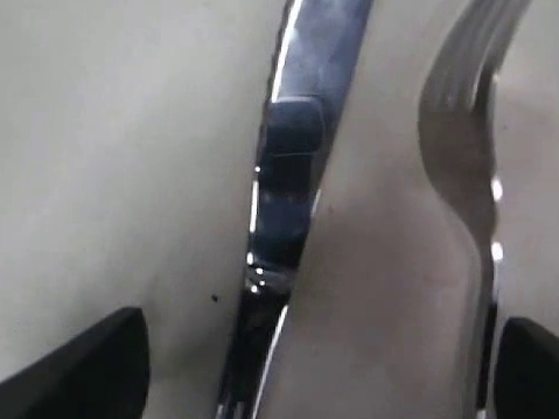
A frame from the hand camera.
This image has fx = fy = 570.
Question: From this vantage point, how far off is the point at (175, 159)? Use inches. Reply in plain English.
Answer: The estimated depth of the point at (175, 159) from the camera is 5.0 in.

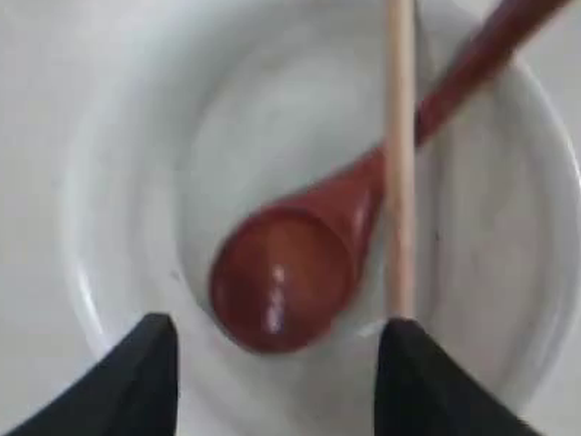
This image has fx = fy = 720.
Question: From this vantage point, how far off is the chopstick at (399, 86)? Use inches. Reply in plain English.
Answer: The estimated depth of the chopstick at (399, 86) from the camera is 8.6 in.

